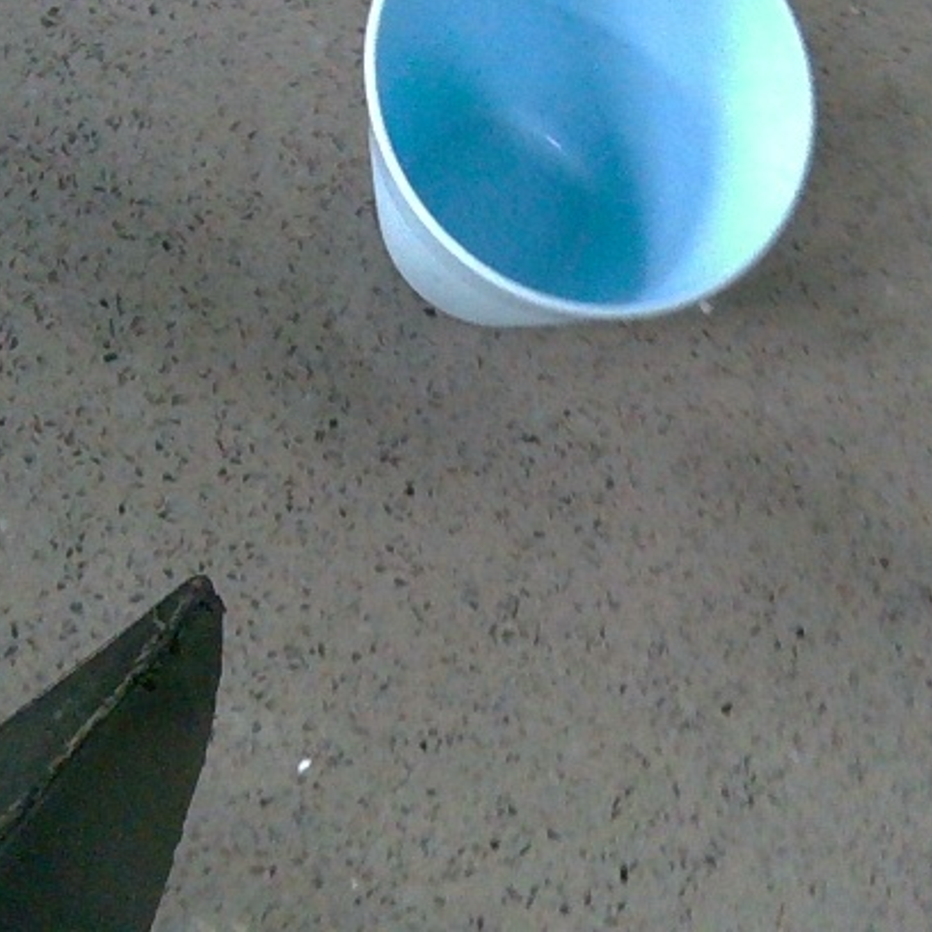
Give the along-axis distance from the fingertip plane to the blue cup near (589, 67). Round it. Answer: roughly 13 cm
